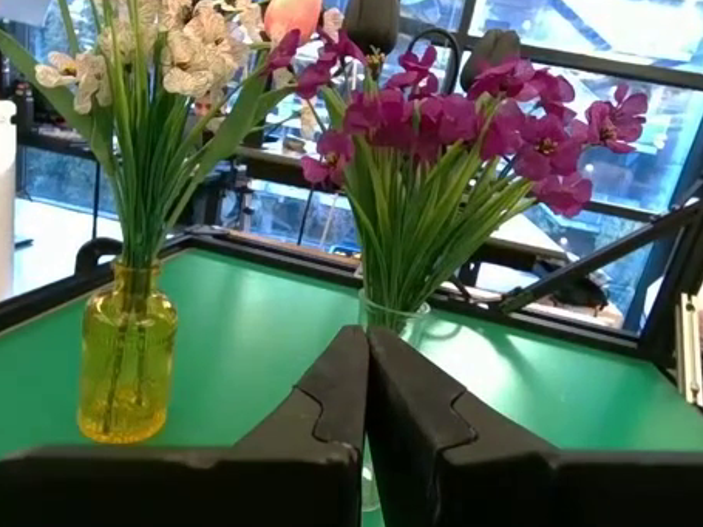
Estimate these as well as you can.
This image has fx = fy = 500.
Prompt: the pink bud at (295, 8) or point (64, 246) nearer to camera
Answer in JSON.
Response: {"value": "pink bud at (295, 8)"}

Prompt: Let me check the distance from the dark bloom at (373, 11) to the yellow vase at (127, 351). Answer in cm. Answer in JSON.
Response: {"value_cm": 26.9}

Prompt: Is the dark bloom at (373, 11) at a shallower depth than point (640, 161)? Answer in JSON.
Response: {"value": true}

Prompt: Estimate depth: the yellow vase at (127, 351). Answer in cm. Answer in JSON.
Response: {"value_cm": 32.9}

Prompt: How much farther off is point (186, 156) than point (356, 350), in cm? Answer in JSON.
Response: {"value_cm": 21.8}

